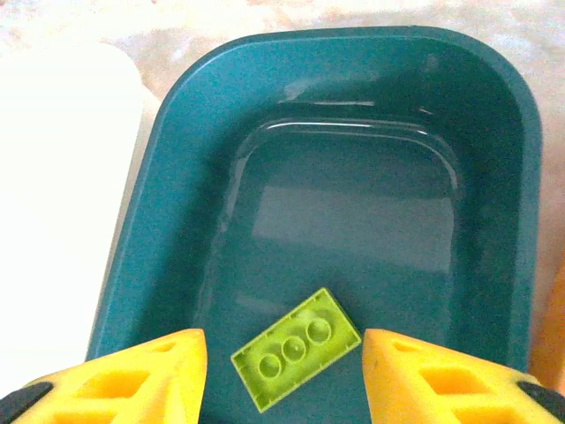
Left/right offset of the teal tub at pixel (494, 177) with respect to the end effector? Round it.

9 centimetres to the right

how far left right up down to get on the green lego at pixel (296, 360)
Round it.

1 centimetre to the right, then 7 centimetres down

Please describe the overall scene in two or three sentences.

A teal plastic container with rounded corners rests on a pale, mottled surface, and a lime-green toy brick lies inside it. Two yellow gripper fingers enter from the bottom of the view on either side of the brick. A bright white object is visible to the left of the container, and part of an orange object appears at the right edge.

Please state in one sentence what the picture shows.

The picture shows a lime-green toy brick inside a teal container, viewed from above with two yellow gripper fingers in the foreground.

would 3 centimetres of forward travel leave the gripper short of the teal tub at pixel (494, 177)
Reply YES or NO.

YES

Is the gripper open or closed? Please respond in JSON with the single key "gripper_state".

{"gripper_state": "open"}

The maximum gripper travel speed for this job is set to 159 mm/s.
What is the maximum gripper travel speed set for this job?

The maximum gripper travel speed is set to 159 mm/s.

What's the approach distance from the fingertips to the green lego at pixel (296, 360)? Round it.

6 centimetres

